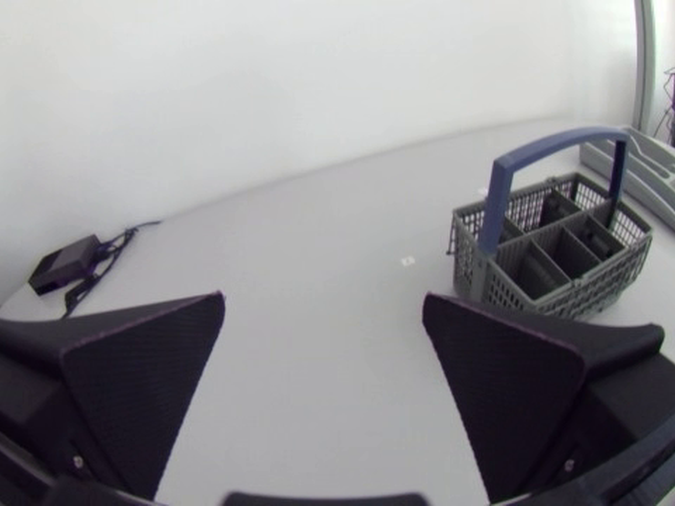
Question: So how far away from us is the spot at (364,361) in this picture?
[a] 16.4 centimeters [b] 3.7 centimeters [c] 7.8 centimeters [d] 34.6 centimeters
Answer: [d] 34.6 centimeters

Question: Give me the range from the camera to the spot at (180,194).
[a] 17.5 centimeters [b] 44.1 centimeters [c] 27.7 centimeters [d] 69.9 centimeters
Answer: [d] 69.9 centimeters

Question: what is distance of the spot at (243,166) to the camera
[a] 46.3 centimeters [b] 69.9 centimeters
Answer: [b] 69.9 centimeters

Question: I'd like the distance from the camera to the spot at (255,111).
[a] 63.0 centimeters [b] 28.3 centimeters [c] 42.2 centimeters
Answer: [a] 63.0 centimeters

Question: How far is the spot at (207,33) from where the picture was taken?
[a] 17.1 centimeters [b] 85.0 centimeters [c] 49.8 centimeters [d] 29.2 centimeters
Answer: [c] 49.8 centimeters

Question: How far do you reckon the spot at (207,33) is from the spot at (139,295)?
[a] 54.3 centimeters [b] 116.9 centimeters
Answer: [a] 54.3 centimeters

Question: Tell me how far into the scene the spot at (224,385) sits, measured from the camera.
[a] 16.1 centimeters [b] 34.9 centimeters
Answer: [b] 34.9 centimeters

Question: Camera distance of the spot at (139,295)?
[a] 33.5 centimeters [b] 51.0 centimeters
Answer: [b] 51.0 centimeters

